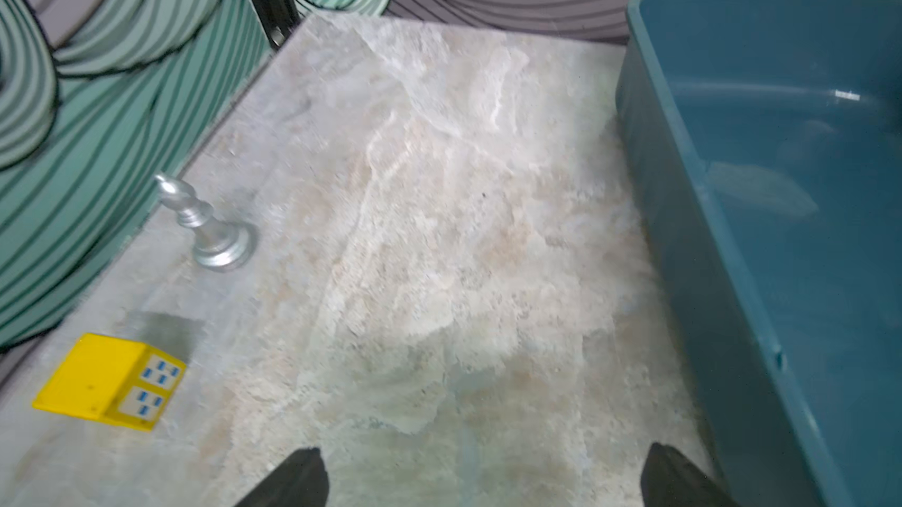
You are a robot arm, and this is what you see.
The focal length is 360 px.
gripper line-up move for the dark teal storage box located at (807, 109) (centimetres; use signs: + is left and down) = -26.3, -6.0
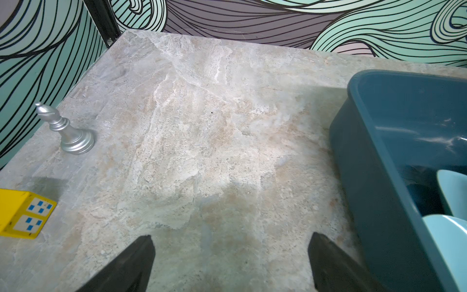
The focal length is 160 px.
gripper line-up move for the dark teal storage box located at (399, 124) (centimetres; count left and down as positive) = -22.7, -1.5
